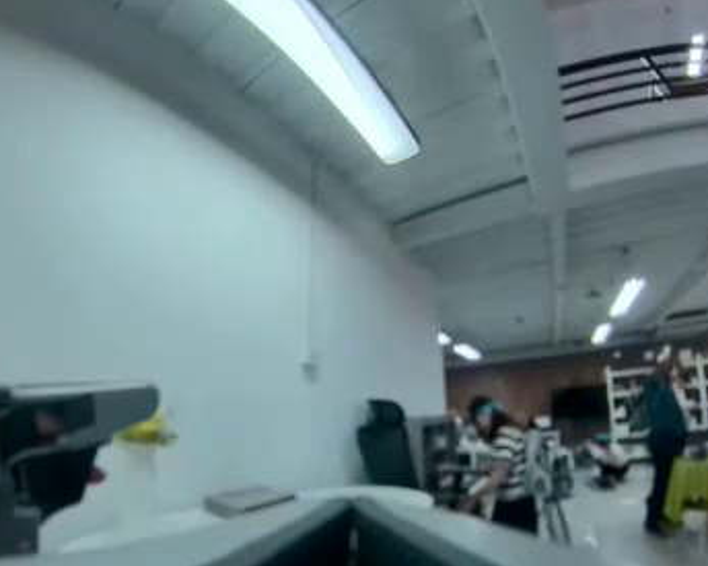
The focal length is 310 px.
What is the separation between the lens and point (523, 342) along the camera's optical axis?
4.263 metres

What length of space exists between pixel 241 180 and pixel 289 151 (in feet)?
1.445

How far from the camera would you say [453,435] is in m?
2.336

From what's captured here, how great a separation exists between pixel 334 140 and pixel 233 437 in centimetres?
161.4

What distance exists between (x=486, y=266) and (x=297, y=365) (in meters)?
2.543

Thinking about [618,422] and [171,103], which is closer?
[171,103]

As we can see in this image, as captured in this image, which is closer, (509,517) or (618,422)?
(509,517)

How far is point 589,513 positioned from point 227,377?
3.721m

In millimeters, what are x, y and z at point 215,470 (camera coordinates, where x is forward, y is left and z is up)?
(836, 463, -596)

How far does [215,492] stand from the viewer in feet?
2.644

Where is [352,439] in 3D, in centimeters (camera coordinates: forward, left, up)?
(144.6, 0.4, -79.7)

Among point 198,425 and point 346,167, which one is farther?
point 346,167

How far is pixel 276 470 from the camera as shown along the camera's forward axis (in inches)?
40.42

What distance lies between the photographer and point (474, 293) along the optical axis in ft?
12.194

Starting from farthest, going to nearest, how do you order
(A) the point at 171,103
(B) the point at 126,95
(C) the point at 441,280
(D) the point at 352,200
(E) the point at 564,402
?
(E) the point at 564,402, (C) the point at 441,280, (D) the point at 352,200, (A) the point at 171,103, (B) the point at 126,95

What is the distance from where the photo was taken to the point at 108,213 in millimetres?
807

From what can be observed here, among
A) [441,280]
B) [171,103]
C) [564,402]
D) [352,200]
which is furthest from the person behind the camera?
[564,402]

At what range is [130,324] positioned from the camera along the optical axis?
2.568 feet

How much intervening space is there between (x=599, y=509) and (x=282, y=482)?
11.486 ft

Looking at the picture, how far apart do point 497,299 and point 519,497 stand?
2.766 metres

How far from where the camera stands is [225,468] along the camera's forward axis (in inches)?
34.18

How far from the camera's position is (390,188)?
2.148m

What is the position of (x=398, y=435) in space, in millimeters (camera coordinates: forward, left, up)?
(1557, -251, -834)
